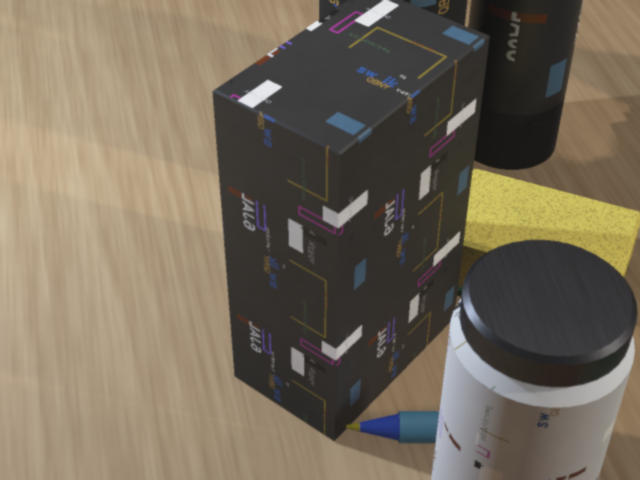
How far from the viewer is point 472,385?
36.9 centimetres

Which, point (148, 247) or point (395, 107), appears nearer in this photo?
point (395, 107)

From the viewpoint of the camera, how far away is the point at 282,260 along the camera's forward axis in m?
0.449

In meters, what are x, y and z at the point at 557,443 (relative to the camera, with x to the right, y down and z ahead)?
(0.080, 0.068, 0.370)

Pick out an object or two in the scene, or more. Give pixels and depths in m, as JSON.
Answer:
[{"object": "jar", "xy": [534, 365], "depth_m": 0.348}]

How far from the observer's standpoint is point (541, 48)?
59.0cm

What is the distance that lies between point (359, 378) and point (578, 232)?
0.141m

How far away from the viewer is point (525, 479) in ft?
1.262

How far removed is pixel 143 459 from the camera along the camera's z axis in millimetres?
497

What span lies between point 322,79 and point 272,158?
36 millimetres

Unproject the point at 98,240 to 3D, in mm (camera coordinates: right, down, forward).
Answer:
(-121, 0, 602)

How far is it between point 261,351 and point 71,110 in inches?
10.33

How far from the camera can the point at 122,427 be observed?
1.673 feet

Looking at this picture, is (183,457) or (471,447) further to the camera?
(183,457)

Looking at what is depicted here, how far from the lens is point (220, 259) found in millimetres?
591

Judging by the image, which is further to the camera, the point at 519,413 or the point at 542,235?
the point at 542,235

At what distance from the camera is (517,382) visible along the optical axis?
1.177 ft

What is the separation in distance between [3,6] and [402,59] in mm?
440
